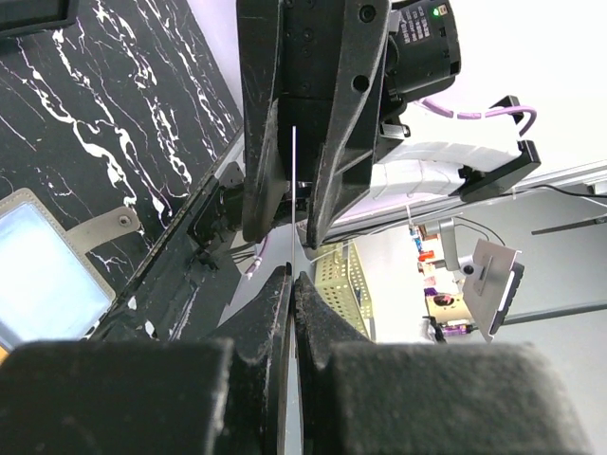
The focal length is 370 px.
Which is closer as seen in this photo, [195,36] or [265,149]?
[265,149]

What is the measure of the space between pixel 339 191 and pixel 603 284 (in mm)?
3778

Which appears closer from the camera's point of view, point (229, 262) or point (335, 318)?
point (335, 318)

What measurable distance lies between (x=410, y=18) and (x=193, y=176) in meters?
0.323

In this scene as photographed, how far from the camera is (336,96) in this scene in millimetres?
170

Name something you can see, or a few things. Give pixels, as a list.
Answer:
- thin pale credit card (294, 190)

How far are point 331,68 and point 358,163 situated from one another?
2.05 inches

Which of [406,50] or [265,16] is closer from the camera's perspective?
[265,16]

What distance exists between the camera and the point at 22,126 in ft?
0.896

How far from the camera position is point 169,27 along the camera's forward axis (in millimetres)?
518

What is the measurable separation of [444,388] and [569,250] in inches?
155.19

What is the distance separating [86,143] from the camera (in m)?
0.327

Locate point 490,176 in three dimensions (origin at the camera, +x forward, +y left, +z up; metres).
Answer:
(0.465, -0.244, 0.067)

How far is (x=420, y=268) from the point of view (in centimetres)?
338.2

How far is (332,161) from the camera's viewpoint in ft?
0.535

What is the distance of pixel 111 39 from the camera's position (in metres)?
0.393

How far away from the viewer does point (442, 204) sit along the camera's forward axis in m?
0.773

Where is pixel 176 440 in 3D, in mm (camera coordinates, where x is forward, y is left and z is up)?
(29, 9, -17)
